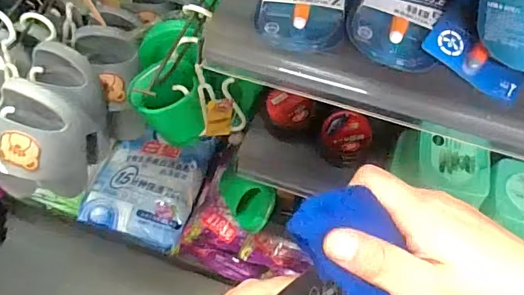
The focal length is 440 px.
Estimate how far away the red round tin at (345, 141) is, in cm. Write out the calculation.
Edges: (343, 109), (343, 166)
True span ≈ 8.7 cm
Apparent span = 166 − 109 = 57 px
Depth = focal length × true span / apparent span = 440 × 8.7 / 57 = 67.2 cm
